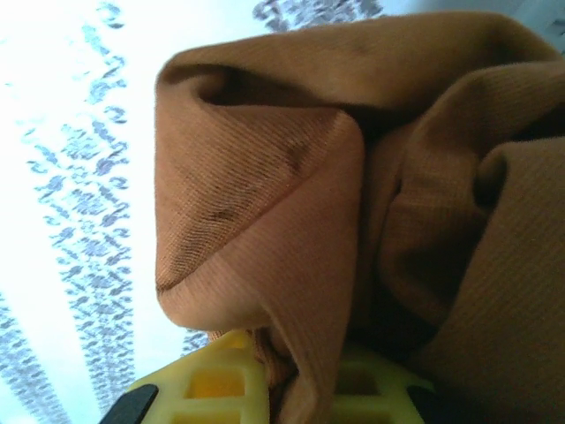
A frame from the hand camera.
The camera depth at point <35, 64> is 0.195 m.
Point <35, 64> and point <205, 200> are 0.195 m apart.
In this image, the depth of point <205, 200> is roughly 0.070 m.
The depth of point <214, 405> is 0.063 m.
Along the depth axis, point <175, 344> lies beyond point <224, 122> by 0.404 m.
